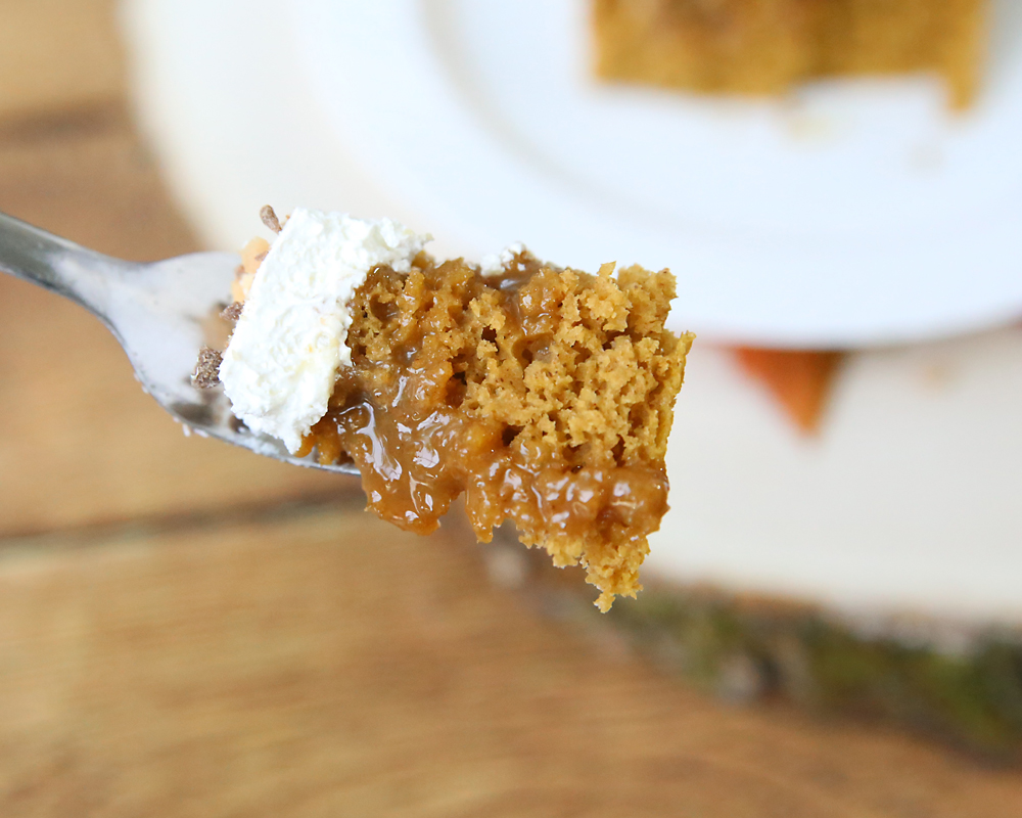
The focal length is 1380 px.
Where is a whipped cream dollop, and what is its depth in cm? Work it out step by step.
Location: (306, 318)
Opposite edges: (248, 426), (357, 220)
Size in pixels = √((357 - 248)² + (426 - 220)²) = 233 px
True size ≈ 2.7 cm
Depth = focal length · true size / size in pixels = 1380 · 2.7 / 233 = 16.0 cm
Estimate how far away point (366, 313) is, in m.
0.162
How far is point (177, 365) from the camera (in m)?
0.180
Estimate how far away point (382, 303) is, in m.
0.162
